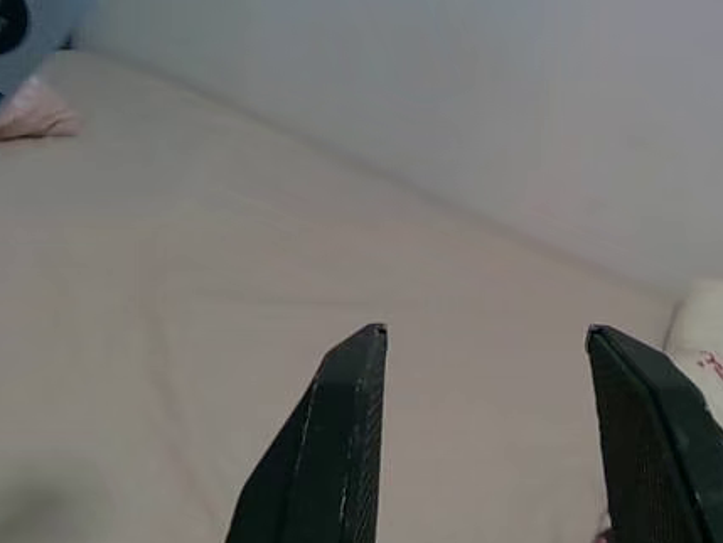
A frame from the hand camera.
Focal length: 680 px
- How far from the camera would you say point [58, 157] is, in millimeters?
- 929 millimeters
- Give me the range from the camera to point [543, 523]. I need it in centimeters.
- 54.1 centimeters
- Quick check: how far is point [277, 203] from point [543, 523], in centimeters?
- 55.5 centimeters
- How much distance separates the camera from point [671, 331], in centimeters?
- 78.4 centimeters
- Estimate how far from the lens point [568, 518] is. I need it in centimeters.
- 54.8 centimeters
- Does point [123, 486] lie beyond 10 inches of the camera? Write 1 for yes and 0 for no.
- 1
